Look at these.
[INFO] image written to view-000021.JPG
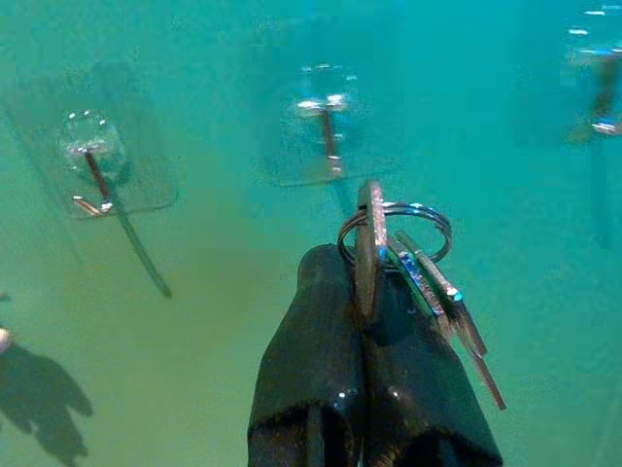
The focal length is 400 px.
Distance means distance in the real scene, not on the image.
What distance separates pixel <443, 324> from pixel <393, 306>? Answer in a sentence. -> A straight line from pixel <443, 324> to pixel <393, 306> would be 0.4 inches long.
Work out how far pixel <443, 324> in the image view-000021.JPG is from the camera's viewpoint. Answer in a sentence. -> The distance from the camera to pixel <443, 324> in the image view-000021.JPG is 2.7 inches.
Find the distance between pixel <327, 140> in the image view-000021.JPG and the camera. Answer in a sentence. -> The distance from the camera to pixel <327, 140> in the image view-000021.JPG comes out to 5.5 inches.
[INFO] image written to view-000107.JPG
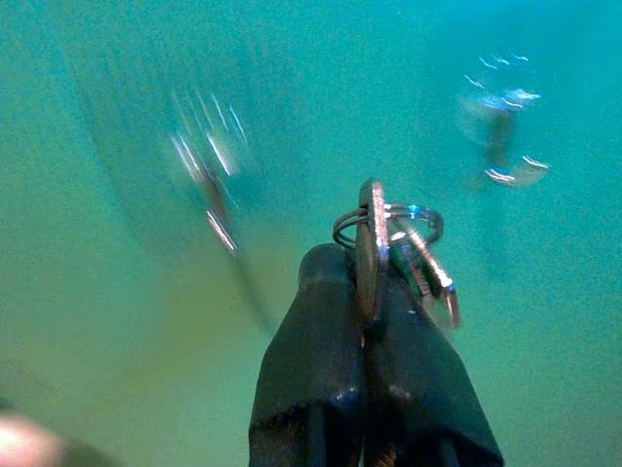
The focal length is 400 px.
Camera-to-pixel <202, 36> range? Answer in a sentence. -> The distance from the camera to pixel <202, 36> is 4.6 inches.
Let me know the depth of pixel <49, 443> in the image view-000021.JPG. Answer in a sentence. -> By my estimate, pixel <49, 443> in the image view-000021.JPG is 8.9 inches from the camera.
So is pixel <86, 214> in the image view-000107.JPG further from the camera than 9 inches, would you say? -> no
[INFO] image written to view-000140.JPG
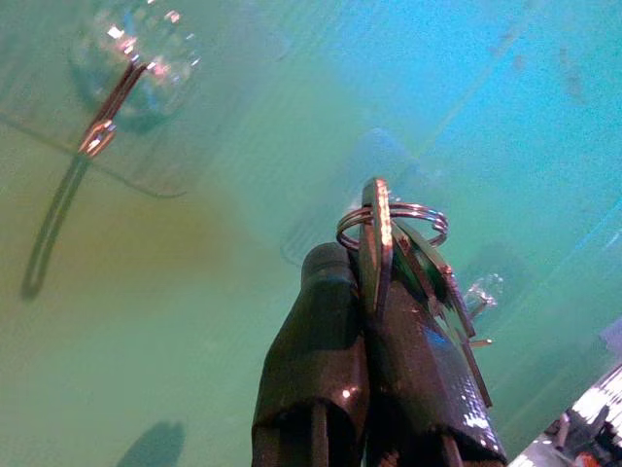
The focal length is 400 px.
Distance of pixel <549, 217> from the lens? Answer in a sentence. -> Pixel <549, 217> appears at a camera distance of 6.7 inches.
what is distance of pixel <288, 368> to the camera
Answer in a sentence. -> Relative to the camera, pixel <288, 368> sits at a depth of 2.5 inches.
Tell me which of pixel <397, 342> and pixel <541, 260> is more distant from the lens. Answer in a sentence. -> Of the two, pixel <397, 342> and pixel <541, 260>, the farther is pixel <541, 260>.
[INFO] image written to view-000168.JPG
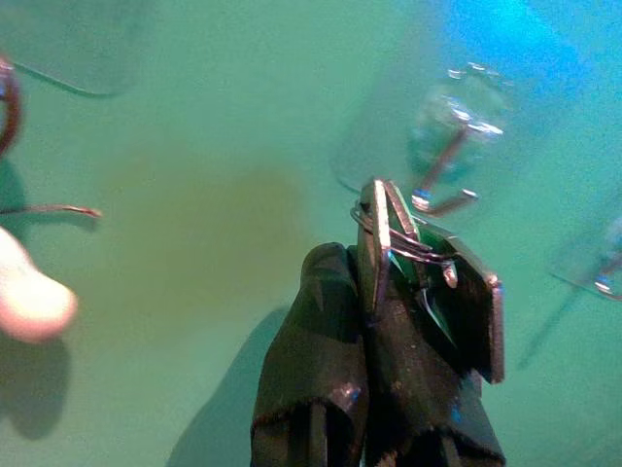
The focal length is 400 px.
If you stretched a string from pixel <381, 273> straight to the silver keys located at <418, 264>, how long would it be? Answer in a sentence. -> A straight line from pixel <381, 273> to the silver keys located at <418, 264> would be 0.5 inches long.
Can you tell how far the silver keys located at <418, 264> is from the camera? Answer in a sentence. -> The picture puts the silver keys located at <418, 264> at a depth of 3.1 inches.
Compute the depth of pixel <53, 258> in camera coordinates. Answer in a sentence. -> Looking through the camera, pixel <53, 258> is about 4.5 inches away.
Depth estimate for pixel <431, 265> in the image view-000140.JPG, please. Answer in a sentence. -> Seen from the camera, pixel <431, 265> in the image view-000140.JPG lies at a depth of 3.2 inches.
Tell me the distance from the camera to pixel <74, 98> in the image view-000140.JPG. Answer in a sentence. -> The z-distance from the camera to pixel <74, 98> in the image view-000140.JPG is 3.2 inches.
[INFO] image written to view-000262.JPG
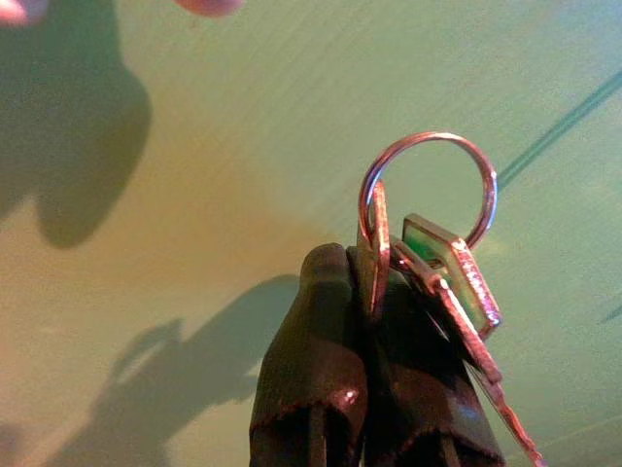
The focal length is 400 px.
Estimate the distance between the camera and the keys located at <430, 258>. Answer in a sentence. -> The distance from the camera to the keys located at <430, 258> comes out to 2.9 inches.
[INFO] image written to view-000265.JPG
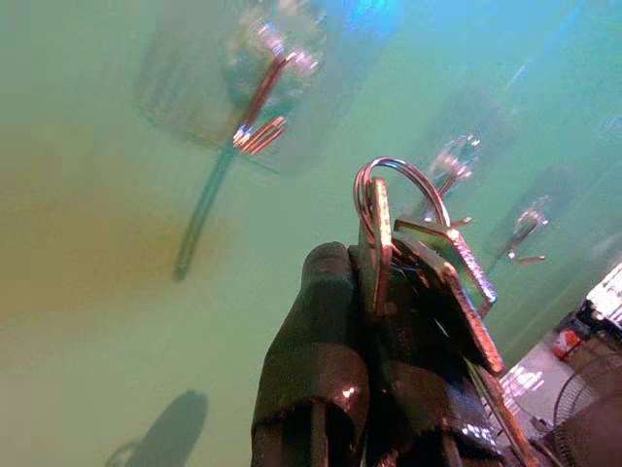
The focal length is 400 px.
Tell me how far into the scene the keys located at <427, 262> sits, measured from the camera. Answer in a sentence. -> The distance from the camera to the keys located at <427, 262> comes out to 2.8 inches.
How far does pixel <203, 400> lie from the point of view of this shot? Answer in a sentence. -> Pixel <203, 400> appears at a camera distance of 6.3 inches.
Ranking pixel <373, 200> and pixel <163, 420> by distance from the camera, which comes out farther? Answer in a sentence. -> Between pixel <163, 420> and pixel <373, 200>, the one that lies farther from the camera is pixel <163, 420>.
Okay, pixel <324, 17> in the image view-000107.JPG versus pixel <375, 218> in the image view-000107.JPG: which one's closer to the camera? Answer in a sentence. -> Measured from the camera, the closer of pixel <324, 17> in the image view-000107.JPG and pixel <375, 218> in the image view-000107.JPG is pixel <375, 218> in the image view-000107.JPG.
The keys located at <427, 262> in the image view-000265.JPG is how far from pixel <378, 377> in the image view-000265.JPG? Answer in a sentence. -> Measured in 3D, the distance from pixel <378, 377> in the image view-000265.JPG to the keys located at <427, 262> in the image view-000265.JPG is 0.9 inches.
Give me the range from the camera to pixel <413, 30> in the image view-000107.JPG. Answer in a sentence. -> Pixel <413, 30> in the image view-000107.JPG is at a depth of 4.6 inches.
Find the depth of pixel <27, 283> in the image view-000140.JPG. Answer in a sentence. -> Relative to the camera, pixel <27, 283> in the image view-000140.JPG sits at a depth of 3.9 inches.
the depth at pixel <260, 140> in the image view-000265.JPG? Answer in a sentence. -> The range from the camera to pixel <260, 140> in the image view-000265.JPG is 4.8 inches.
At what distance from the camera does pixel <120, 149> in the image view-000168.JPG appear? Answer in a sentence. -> The range from the camera to pixel <120, 149> in the image view-000168.JPG is 4.3 inches.
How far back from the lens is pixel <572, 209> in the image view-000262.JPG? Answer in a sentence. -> Pixel <572, 209> in the image view-000262.JPG sits 5.8 inches from the camera.
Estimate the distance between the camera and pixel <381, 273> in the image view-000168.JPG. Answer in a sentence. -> Measured from the camera, pixel <381, 273> in the image view-000168.JPG is 2.8 inches away.
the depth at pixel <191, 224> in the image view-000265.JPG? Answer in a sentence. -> Pixel <191, 224> in the image view-000265.JPG has a depth from the camera of 4.9 inches.
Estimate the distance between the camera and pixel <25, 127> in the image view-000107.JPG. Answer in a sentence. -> Pixel <25, 127> in the image view-000107.JPG is at a depth of 4.8 inches.
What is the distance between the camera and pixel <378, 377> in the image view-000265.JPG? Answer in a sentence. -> Relative to the camera, pixel <378, 377> in the image view-000265.JPG sits at a depth of 2.5 inches.
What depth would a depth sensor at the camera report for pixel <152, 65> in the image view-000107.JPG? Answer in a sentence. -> The camera is separated from pixel <152, 65> in the image view-000107.JPG by 4.7 inches.
